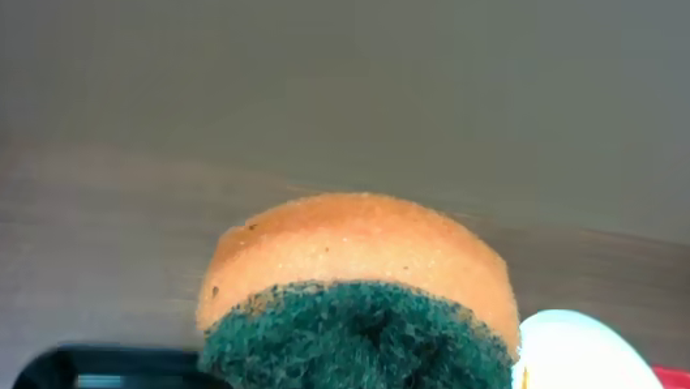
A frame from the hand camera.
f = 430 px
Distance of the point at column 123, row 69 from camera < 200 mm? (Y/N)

N.

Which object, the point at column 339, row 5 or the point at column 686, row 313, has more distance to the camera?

The point at column 686, row 313.

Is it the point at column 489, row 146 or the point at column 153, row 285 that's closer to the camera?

The point at column 153, row 285.

